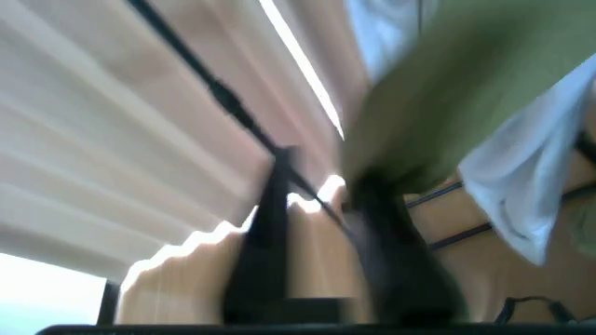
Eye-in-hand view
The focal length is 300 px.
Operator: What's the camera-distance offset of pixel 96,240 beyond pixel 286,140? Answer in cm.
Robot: 16.5
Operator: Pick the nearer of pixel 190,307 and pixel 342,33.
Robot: pixel 342,33
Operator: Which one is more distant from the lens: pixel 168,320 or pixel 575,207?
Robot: pixel 168,320
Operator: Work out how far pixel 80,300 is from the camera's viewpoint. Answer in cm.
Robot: 127.5
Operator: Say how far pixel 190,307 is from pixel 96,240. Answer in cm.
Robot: 48.5
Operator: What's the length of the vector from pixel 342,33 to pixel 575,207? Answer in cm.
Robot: 84.9
